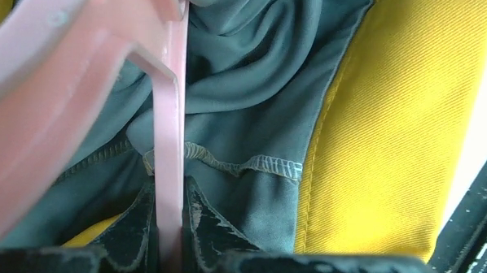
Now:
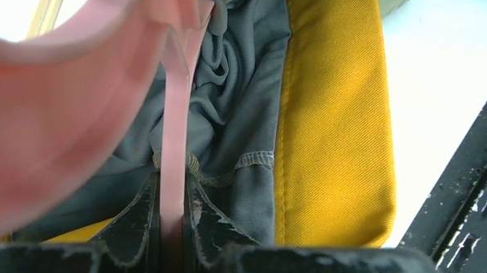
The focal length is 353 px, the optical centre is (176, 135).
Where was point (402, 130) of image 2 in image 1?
hidden
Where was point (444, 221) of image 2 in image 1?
[469, 229]
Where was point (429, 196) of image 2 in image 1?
[459, 203]
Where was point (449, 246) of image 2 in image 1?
[477, 259]
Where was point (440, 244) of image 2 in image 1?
[465, 255]
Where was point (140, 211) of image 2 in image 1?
on the gripper
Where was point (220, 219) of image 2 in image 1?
on the gripper
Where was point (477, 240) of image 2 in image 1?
out of view
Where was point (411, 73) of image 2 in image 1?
hidden
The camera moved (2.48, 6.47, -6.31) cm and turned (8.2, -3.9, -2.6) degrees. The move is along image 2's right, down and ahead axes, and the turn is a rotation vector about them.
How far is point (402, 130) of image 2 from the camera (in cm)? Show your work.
In image 1: hidden, so can't triangulate
Depth: about 39.8 cm
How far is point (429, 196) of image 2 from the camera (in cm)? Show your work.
In image 1: (459, 203)
Lens distortion: small
With the camera's turn undone = (459, 203) rotated by (-8.2, 3.9, 2.6) degrees = (510, 278)
Shift in y = 278 - 196 = 82 px
Pixels from centre = 278 - 135 = 143 px
Depth = (focal length * move down - pixels from centre * move ahead) / shift = (353 * 6.47 - 143 * (-6.31)) / 82 = (2283.91 - (-902.33)) / 82 = 3186.24 / 82 = 38.9 cm
